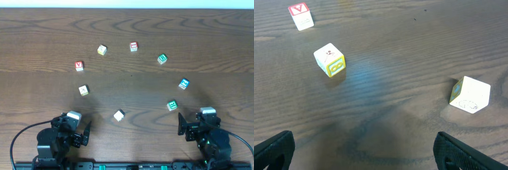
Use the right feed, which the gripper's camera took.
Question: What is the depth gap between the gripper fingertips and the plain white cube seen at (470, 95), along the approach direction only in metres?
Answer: 0.081 meters

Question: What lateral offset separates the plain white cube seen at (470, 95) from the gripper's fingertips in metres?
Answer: 0.124 meters right

